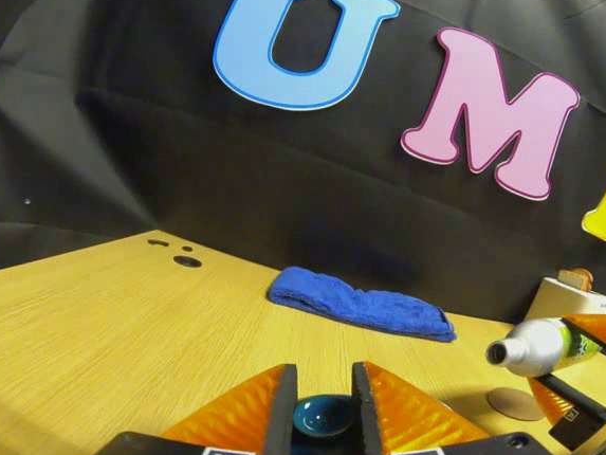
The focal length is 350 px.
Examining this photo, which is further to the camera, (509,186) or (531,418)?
(509,186)

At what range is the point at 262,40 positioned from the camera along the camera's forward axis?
604 mm

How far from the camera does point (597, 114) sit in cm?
58.4

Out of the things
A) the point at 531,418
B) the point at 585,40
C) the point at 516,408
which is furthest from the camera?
the point at 585,40

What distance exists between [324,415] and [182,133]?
0.697m

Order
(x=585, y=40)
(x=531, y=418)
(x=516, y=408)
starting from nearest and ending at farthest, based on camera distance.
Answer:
(x=531, y=418)
(x=516, y=408)
(x=585, y=40)

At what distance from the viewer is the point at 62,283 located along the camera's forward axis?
0.366 meters

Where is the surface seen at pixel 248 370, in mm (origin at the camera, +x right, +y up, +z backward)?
(-63, -177, -341)

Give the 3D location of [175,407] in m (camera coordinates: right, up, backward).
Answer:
(-0.111, -0.171, -0.235)

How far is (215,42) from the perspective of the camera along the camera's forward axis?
603 millimetres

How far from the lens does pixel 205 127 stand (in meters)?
0.674

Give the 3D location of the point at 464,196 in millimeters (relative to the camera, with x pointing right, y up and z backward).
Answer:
(350, 75, -683)

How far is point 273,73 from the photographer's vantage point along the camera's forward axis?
628 millimetres

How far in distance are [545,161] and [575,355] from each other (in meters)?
0.622

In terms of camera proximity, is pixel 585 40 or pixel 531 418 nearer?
pixel 531 418

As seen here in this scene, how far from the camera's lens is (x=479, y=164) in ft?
2.161

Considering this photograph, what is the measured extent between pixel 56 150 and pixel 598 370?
4.377 ft

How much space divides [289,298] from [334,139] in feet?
1.204

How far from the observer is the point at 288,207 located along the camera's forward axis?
0.729 m

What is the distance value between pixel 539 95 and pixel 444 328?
0.632 meters

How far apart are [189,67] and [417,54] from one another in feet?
1.584

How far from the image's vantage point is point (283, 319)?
0.531 meters

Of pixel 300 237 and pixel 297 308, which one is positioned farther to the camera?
pixel 300 237
